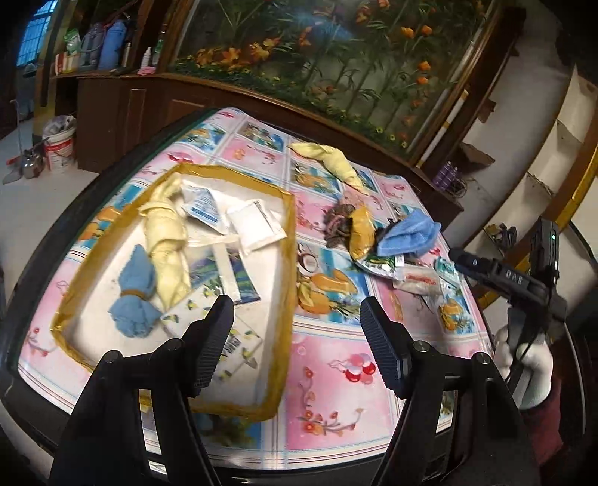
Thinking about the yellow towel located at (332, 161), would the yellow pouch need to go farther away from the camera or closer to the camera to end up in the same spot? farther
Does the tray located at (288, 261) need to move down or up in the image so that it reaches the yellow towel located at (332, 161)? up
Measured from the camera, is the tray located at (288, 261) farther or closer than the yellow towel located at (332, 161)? closer
